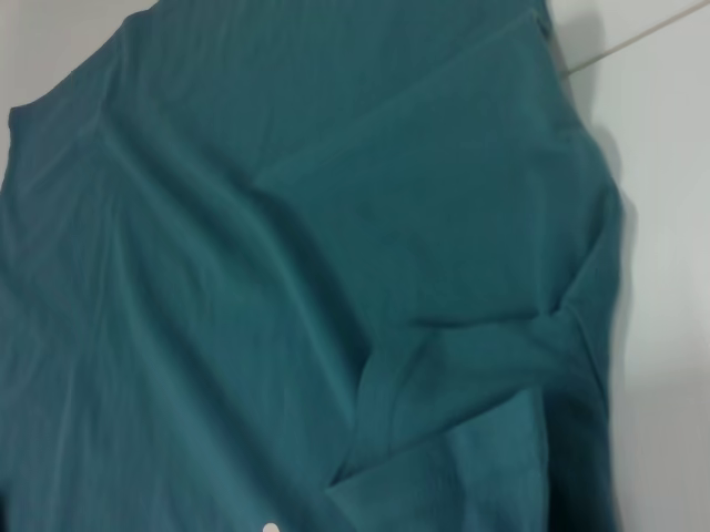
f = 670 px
Pixel [478, 339] further away than pixel [185, 120]?
[A] No
[B] Yes
-> A
How much further from the camera does pixel [140, 296] appear to be than pixel [452, 37]?
[A] 3.2 inches
[B] 2.1 inches
-> A
Less than 38 inches between the lens and pixel [111, 278]?
[A] Yes
[B] No
-> A
In this picture, how far from the camera is pixel [520, 453]?
[A] 19.8 inches
[B] 9.0 inches
-> B
Camera-to-pixel [353, 399] range?
[A] 11.3 inches
[B] 5.6 inches
[C] 22.8 inches
-> A
